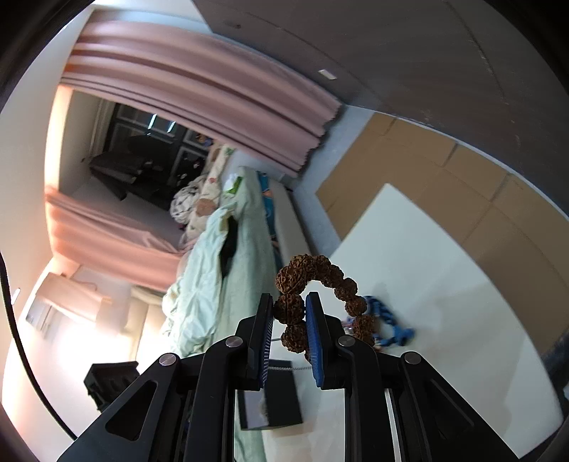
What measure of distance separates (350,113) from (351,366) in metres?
1.646

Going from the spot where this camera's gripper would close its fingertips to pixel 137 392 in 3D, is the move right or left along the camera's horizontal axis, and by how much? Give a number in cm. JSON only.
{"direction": "left", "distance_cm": 5.2}

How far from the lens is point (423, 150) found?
718 mm

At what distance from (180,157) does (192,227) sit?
1.085 metres

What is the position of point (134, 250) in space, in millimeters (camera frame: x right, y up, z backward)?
(-1578, -56, -1862)

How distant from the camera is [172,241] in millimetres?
2037

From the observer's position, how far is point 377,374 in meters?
0.061

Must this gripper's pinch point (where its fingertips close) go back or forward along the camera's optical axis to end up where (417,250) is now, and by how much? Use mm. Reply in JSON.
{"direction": "forward", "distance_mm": 79}

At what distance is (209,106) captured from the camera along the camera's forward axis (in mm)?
1220

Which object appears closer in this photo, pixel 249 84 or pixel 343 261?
pixel 343 261

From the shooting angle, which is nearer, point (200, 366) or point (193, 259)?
point (200, 366)

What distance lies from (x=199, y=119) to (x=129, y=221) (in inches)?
48.33

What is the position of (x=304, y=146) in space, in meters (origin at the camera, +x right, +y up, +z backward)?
(0.122, 0.730, -1.512)

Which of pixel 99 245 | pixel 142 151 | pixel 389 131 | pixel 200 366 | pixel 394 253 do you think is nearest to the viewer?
pixel 200 366

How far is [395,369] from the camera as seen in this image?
68 mm

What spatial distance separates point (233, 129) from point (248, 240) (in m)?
0.950

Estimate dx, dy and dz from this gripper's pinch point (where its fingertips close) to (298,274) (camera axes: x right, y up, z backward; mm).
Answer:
(6, 17, -8)

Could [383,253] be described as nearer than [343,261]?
Yes

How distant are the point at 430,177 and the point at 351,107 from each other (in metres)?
1.034

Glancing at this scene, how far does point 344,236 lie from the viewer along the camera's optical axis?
1.024m

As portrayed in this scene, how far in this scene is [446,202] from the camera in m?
0.586

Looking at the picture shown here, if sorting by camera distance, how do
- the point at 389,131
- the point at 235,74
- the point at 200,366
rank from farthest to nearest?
the point at 235,74 > the point at 389,131 > the point at 200,366

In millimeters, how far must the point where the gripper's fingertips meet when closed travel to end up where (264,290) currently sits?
544

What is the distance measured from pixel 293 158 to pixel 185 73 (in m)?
1.047

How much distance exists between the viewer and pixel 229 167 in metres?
1.629

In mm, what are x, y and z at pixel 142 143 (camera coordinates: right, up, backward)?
(-1834, 1275, -2093)

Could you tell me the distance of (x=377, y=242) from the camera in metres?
0.267
